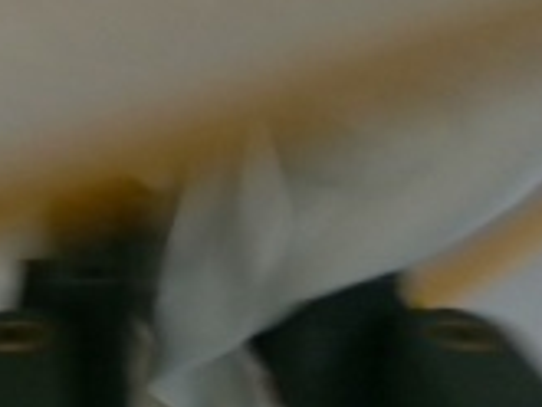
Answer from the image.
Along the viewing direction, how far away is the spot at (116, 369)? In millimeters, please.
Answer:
Roughly 84 millimeters
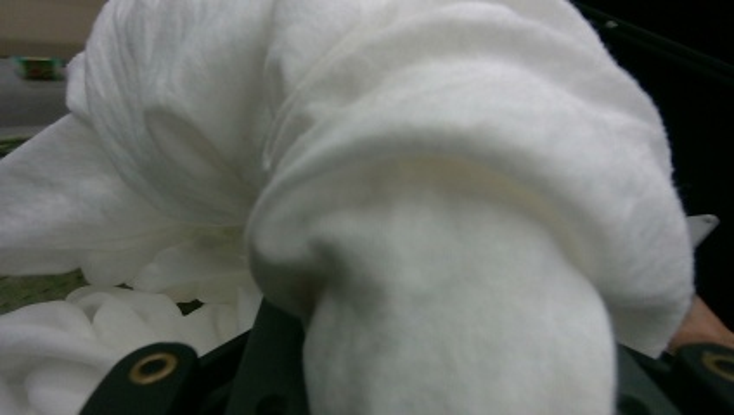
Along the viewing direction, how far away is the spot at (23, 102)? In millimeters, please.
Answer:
Roughly 1476 millimeters
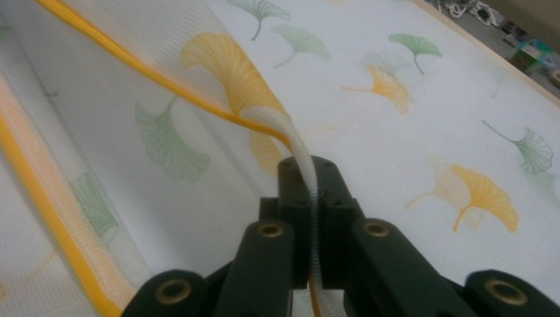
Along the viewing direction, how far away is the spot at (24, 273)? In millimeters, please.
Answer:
Roughly 126 millimeters
